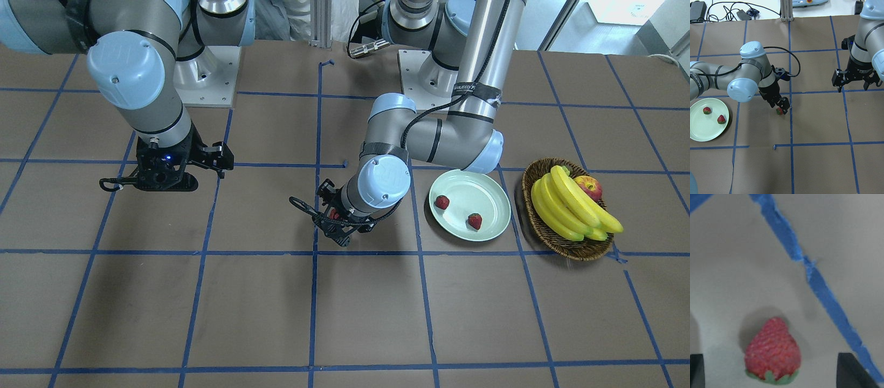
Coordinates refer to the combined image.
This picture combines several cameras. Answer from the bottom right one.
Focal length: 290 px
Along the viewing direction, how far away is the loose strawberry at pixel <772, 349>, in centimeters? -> 14.9 cm.
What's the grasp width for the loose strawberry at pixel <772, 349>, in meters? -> 0.029 m.
